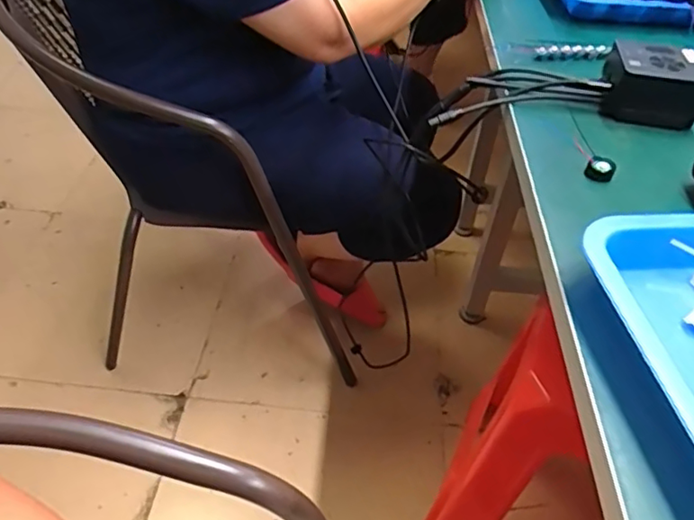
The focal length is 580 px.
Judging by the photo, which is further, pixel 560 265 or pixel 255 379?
pixel 255 379

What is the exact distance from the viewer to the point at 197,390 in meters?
1.177

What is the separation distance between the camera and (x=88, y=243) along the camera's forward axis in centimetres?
156.6

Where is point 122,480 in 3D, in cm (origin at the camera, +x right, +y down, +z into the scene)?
(-40.8, 40.2, 104.7)

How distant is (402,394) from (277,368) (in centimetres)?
26.6

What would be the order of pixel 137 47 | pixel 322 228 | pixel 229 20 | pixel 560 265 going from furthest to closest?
pixel 322 228
pixel 137 47
pixel 229 20
pixel 560 265

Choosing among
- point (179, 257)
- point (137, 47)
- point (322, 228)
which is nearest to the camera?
point (137, 47)

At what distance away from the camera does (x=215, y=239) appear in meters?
1.456

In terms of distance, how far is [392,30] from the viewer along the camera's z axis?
768 mm

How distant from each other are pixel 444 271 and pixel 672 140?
96.2cm

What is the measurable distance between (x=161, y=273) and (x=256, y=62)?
75.9 centimetres

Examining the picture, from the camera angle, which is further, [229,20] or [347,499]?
[347,499]

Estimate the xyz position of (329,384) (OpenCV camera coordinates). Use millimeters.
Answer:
(-36, 259, 1203)

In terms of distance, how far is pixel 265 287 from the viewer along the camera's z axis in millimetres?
1427

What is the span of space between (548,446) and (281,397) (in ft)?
1.990

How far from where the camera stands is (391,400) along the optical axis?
3.874ft

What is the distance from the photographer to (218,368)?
1.237 metres

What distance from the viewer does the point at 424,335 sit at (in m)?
1.279

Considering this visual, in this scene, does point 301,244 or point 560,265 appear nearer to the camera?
point 560,265

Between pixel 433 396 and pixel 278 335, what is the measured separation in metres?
0.380

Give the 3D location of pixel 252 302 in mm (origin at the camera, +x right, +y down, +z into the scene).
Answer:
(-232, 104, 1407)

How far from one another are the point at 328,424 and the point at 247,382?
18.9 cm

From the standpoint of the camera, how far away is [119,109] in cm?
80.2
